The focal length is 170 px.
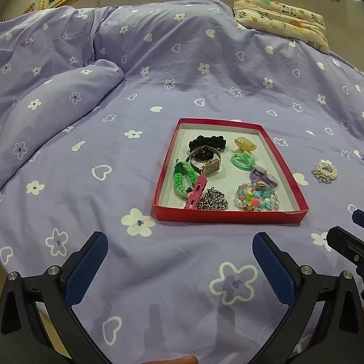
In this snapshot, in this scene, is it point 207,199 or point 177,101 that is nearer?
point 207,199

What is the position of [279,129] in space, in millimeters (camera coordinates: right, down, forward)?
(281, -152, 426)

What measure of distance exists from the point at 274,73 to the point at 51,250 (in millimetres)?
795

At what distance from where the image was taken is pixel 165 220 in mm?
216

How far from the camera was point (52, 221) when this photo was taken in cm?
20.4

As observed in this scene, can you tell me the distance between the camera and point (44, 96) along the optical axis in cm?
34.3

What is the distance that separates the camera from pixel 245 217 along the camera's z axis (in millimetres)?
198

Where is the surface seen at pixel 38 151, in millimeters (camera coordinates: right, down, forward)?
(-377, -81, 332)

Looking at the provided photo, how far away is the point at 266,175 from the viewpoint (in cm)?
27.0

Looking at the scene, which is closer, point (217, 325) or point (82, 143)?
point (217, 325)

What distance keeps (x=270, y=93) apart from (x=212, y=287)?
2.086 ft

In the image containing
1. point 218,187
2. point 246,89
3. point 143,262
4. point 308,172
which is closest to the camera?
point 143,262

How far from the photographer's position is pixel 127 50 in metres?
0.55

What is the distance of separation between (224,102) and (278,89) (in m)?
0.24

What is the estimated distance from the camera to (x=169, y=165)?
0.969ft

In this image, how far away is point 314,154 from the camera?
1.128 ft

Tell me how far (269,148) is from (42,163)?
516 millimetres
